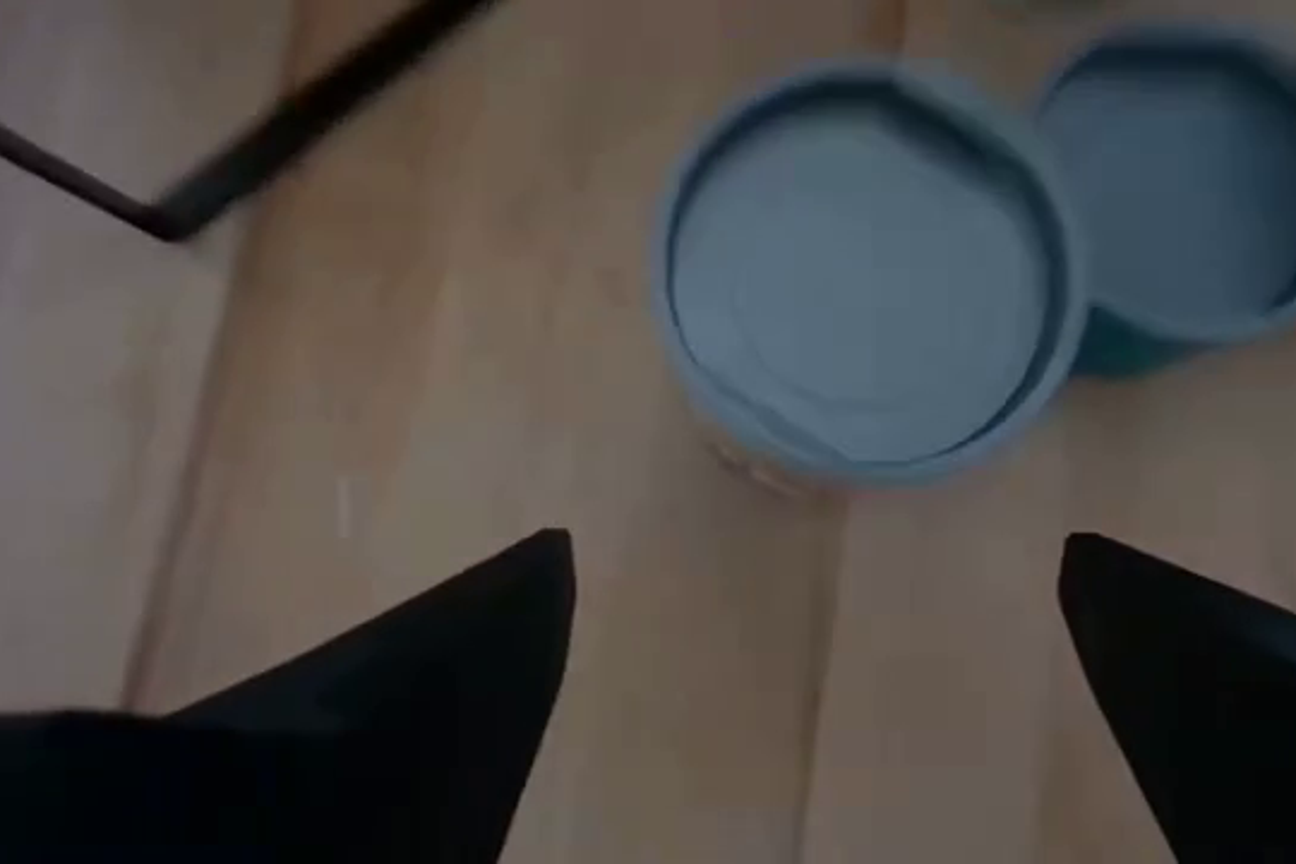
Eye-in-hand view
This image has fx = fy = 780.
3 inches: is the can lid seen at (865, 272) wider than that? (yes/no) No.
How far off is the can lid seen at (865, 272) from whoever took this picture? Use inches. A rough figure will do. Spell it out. Four inches.
